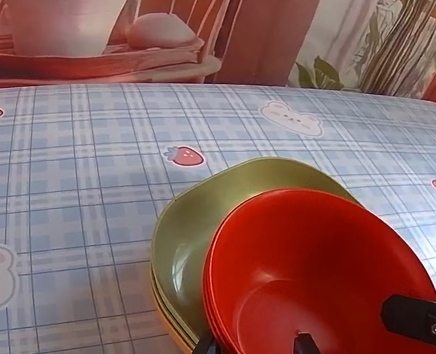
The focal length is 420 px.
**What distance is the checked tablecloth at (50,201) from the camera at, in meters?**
I'd say 0.276 m.

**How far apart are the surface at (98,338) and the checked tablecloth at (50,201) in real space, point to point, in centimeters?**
~11.0 cm

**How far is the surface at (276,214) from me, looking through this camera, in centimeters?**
Roughly 19.9 cm from the viewpoint.

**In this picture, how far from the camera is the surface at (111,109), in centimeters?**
I'd say 37.5 cm.

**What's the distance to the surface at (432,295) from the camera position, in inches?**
That's 7.0 in.

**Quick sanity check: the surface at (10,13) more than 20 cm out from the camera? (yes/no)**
yes

